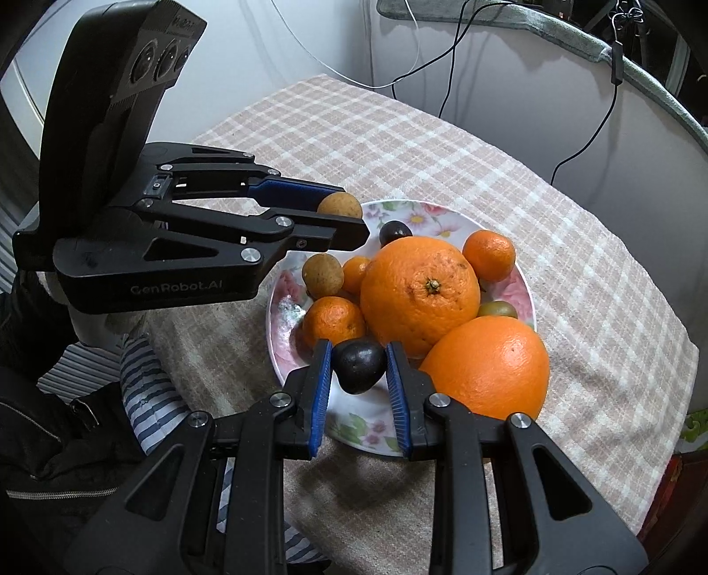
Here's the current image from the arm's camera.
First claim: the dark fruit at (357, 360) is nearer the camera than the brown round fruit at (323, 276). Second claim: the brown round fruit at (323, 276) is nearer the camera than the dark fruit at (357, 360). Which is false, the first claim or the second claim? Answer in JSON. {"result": "the second claim"}
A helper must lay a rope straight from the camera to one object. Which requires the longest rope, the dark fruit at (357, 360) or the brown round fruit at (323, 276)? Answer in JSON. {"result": "the brown round fruit"}
